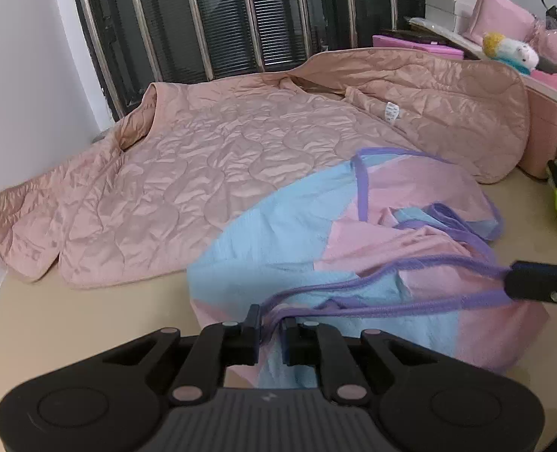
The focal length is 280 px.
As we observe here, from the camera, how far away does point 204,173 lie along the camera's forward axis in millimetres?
376

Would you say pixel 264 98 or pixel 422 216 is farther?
pixel 264 98

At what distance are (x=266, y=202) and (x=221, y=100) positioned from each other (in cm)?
45.5

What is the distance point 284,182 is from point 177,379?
28.9 cm

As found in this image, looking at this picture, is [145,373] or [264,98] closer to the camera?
[145,373]

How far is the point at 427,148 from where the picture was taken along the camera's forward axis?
355mm

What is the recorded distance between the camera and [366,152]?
33.6 cm

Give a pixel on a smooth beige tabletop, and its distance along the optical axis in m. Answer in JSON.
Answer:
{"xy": [83, 317], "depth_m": 0.229}

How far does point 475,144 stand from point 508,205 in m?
0.136

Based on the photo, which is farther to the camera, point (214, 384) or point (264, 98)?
point (264, 98)

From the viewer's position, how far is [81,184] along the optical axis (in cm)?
43.1

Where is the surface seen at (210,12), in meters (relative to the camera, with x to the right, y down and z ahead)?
(-0.176, -0.576, 0.579)

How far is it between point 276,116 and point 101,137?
1.840 ft

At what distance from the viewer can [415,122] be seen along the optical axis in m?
0.427

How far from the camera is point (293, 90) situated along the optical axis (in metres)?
0.608

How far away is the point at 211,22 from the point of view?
0.596 metres

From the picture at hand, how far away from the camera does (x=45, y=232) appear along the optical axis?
0.345 metres

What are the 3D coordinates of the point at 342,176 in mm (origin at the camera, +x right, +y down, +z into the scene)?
(71, -55, 303)
